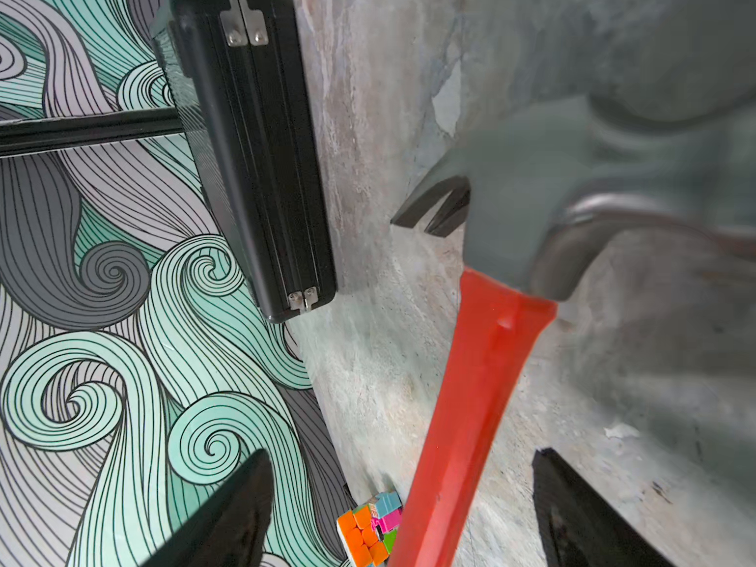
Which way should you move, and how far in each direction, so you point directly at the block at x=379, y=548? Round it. 2 cm to the left and 31 cm down.
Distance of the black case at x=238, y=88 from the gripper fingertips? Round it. Around 20 cm, I'd say.
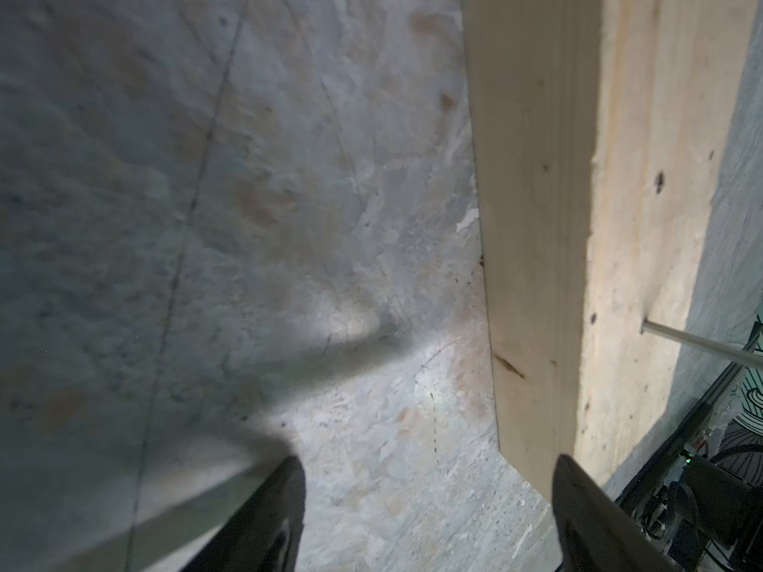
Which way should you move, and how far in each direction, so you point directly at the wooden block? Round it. 3 cm to the right and 9 cm up.
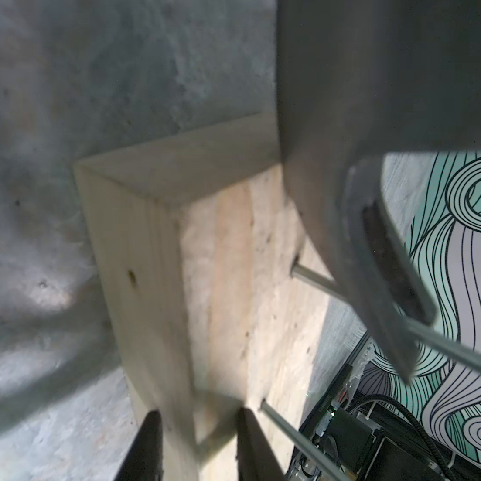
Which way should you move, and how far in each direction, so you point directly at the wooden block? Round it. 1 cm to the right and 4 cm up.
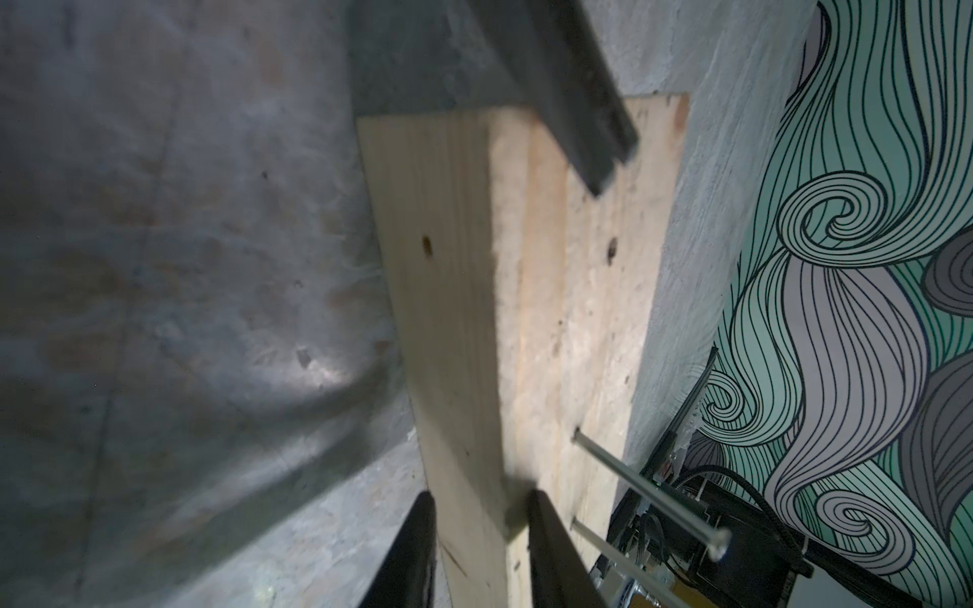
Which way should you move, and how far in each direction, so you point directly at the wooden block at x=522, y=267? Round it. 1 cm to the right and 7 cm up.
